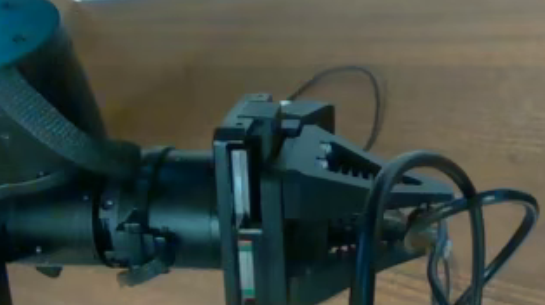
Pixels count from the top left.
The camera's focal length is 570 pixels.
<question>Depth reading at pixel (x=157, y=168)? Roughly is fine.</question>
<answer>25 centimetres.</answer>
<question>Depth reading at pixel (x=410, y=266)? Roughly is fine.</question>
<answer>54 centimetres.</answer>
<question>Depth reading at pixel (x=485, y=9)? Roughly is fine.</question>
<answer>63 centimetres.</answer>
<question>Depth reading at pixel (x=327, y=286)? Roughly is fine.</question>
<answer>25 centimetres.</answer>
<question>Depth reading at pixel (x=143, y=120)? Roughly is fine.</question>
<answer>87 centimetres.</answer>
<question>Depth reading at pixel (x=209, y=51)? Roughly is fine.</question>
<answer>87 centimetres.</answer>
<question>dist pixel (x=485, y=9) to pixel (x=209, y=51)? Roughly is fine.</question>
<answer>42 centimetres.</answer>
